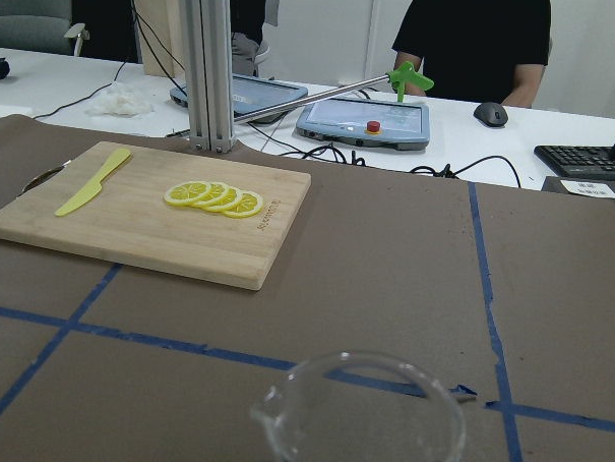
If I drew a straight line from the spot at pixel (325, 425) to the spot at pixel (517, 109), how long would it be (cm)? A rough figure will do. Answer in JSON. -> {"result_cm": 117}
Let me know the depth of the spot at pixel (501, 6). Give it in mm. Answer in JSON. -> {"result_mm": 1492}
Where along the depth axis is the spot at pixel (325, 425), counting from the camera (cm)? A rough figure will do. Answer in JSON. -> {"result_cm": 37}
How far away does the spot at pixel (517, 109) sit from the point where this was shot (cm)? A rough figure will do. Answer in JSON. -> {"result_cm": 128}
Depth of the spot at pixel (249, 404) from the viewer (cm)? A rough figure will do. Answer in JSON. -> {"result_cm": 38}
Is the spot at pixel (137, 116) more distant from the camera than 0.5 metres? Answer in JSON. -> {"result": true}
